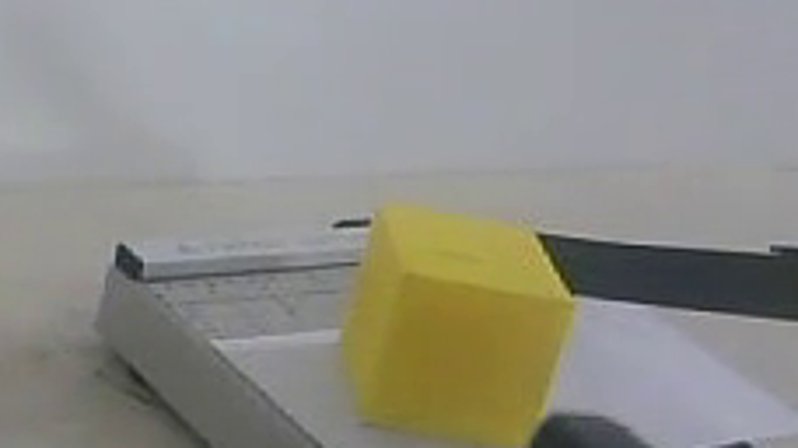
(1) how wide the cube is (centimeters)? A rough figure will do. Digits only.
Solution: 7
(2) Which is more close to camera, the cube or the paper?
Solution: cube
